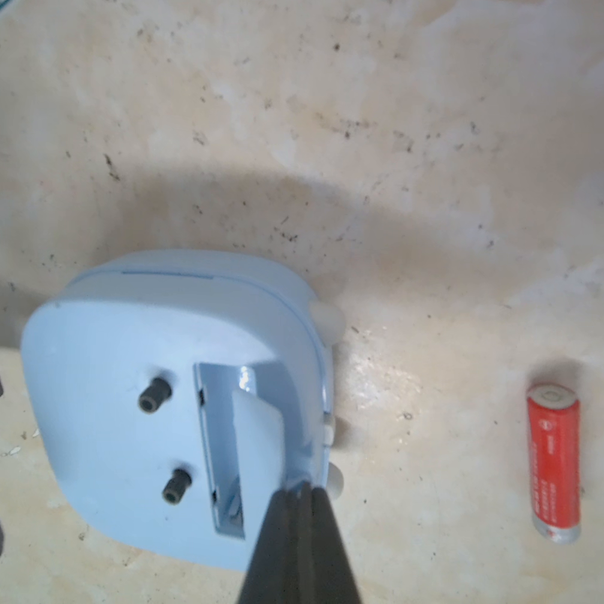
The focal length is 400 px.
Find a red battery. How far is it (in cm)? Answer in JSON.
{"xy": [552, 402], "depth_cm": 11.9}
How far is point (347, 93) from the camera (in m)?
0.111
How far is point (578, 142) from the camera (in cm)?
10.3
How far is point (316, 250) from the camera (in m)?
0.129
